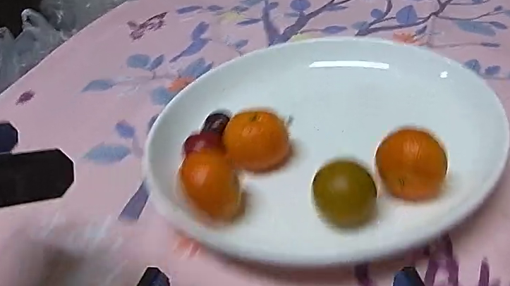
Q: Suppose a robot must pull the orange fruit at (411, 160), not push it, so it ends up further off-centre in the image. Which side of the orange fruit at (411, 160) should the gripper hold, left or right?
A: Right
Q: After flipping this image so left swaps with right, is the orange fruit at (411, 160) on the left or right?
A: Left
